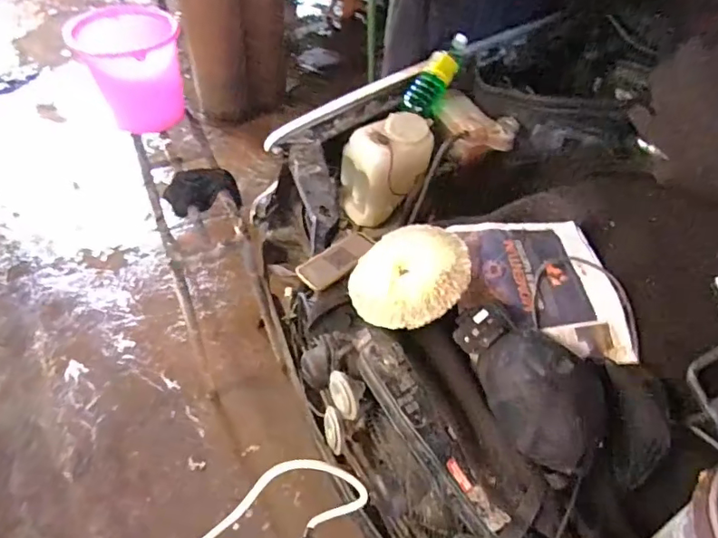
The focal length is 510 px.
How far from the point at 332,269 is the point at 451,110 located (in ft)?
2.018

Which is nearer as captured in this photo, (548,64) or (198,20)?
(548,64)

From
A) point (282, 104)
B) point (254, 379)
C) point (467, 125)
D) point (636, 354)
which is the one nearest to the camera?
point (636, 354)

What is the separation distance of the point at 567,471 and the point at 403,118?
2.889ft

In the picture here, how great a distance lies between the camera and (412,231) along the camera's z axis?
1011 mm

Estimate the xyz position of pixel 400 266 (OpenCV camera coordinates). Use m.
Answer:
(0.077, -0.004, 0.959)

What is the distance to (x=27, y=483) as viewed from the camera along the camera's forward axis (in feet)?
4.839

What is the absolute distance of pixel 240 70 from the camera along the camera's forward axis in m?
2.429

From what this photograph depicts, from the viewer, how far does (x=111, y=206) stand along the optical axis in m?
2.252

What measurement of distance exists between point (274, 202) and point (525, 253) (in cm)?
74.5

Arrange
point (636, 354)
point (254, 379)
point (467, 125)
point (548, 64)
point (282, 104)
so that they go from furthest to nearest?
point (282, 104) > point (254, 379) > point (548, 64) > point (467, 125) > point (636, 354)

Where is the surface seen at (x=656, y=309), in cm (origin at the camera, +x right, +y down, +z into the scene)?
(52.1, 7.1, 89.9)

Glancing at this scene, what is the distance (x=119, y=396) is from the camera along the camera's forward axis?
166.0 centimetres

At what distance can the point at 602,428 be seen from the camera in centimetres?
76.3

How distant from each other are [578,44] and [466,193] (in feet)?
1.907

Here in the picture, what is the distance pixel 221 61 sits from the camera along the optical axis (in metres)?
2.367

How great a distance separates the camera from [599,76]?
1.559 m

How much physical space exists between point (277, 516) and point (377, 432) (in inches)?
26.43

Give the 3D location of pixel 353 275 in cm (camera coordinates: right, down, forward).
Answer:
(-1.1, 1.3, 100.0)

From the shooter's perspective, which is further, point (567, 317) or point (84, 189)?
point (84, 189)

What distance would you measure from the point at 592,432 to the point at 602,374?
8.7 centimetres

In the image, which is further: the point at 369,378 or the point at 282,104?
the point at 282,104

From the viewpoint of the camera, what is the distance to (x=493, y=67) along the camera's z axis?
147.8cm
